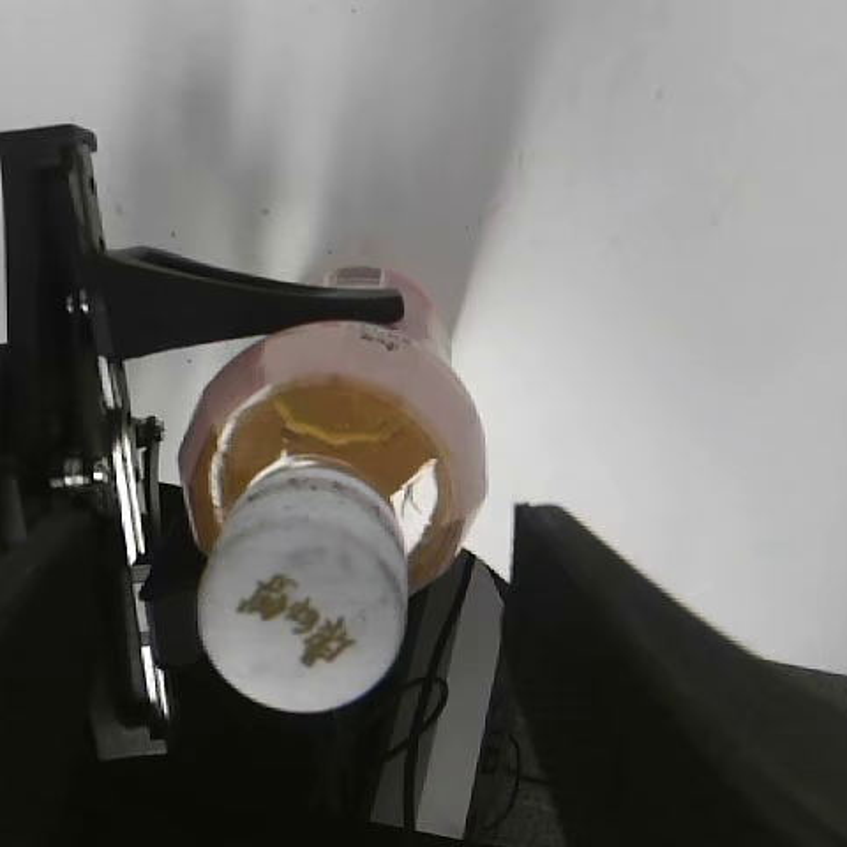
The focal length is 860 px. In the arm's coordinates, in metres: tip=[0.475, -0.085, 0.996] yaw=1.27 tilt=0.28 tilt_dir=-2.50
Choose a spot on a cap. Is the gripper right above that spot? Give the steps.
Cap: at (304, 606)
Where the gripper would land: (305, 571)
Error right in the picture ≈ 0.000 m
Error up in the picture ≈ -0.005 m
Picture right, in the arm's axes = (cos(yaw), sin(yaw)) = (cos(1.27), sin(1.27)) = (0.296, 0.955)
Picture up, in the arm's axes = (-sin(yaw), cos(yaw)) = (-0.955, 0.296)
Move = error right · picture right + error up · picture up = 0.000 · (0.296, 0.955) + (-0.005) · (-0.955, 0.296) = (0.005, -0.001) m
Goal = tip + move = (0.475, -0.085) + (0.005, -0.001) = (0.480, -0.086) m
Length of the move = √(0.005² + (-0.001)²) = 0.005 m
Lined up (within 0.02 m)? 0.005 < 0.02, so yes
